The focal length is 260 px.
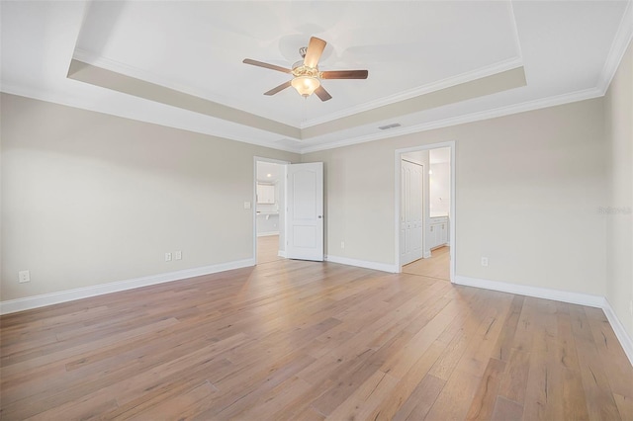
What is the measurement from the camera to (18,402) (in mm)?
1601

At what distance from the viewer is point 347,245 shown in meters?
5.47

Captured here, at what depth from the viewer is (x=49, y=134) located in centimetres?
319

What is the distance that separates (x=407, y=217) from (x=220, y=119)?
3.93 m

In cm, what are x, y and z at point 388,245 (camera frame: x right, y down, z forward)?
(133, 65, 486)

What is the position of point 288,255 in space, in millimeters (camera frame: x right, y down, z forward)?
(-658, 1051, 6094)

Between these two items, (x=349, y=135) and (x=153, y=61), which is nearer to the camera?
(x=153, y=61)

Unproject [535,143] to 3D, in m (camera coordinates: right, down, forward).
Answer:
(2.90, -0.88, 3.45)

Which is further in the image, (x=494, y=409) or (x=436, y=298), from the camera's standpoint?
(x=436, y=298)

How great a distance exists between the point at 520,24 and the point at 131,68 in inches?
153

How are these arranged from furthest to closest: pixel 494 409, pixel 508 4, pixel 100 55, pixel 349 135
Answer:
pixel 349 135 → pixel 100 55 → pixel 508 4 → pixel 494 409

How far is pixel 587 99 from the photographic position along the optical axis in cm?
312

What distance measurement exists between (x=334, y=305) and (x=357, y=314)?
351mm

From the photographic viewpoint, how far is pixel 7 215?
116 inches

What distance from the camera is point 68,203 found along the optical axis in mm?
3328

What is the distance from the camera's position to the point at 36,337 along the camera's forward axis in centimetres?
241

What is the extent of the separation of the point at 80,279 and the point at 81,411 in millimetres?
2549

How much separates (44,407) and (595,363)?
3.79 m

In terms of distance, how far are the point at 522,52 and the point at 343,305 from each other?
3115 millimetres

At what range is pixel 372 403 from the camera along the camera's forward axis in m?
1.59

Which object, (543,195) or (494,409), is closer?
(494,409)

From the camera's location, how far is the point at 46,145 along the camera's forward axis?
3172mm

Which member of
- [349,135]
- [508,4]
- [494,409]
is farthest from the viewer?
[349,135]
